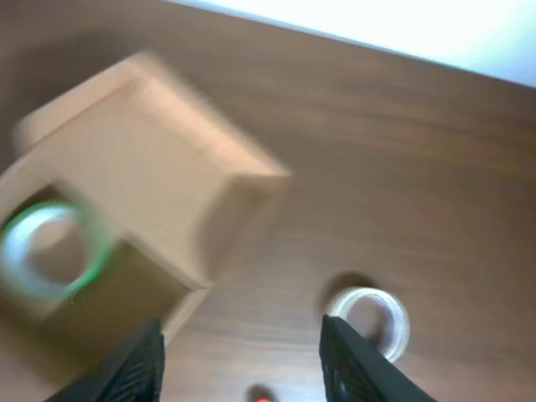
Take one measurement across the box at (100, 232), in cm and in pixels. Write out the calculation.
Actual span ≈ 23.6 cm
Opposite edges: (12, 164), (196, 307)
Span in the image = √((196 − 12)² + (307 − 164)²) = 233 px
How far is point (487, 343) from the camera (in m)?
0.485
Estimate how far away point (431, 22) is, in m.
0.460
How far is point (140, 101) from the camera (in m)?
0.442
